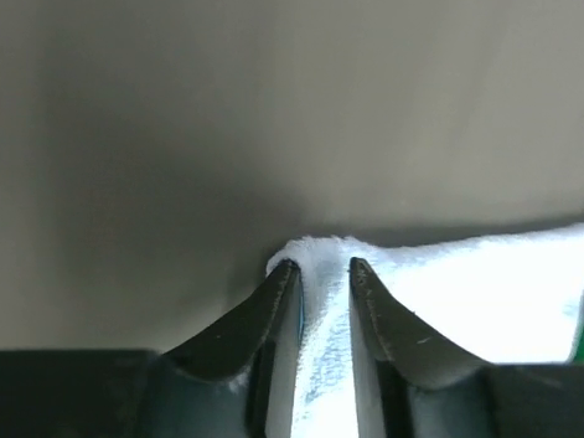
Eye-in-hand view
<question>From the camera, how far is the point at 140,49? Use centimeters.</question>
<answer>roughly 10.1 centimeters</answer>
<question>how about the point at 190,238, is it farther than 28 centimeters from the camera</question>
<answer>no</answer>
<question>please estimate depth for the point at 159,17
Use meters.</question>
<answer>roughly 0.100 meters</answer>
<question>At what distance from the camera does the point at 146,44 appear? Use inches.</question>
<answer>roughly 4.0 inches</answer>
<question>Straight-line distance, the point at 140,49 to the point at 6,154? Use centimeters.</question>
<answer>roughly 3.3 centimeters</answer>
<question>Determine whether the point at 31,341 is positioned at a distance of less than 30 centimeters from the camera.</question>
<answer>yes</answer>
